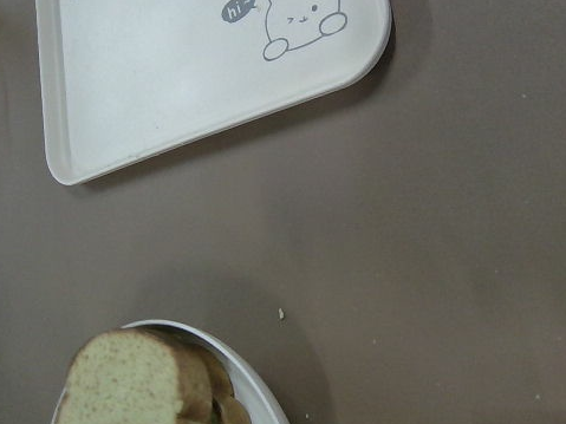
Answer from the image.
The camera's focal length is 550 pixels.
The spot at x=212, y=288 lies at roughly 36 cm from the camera.
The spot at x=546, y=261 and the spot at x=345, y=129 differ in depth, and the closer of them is the spot at x=546, y=261.
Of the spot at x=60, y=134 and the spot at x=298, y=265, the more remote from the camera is the spot at x=60, y=134.
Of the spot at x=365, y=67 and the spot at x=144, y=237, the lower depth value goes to the spot at x=365, y=67.
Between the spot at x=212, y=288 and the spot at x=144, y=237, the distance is 7 cm.
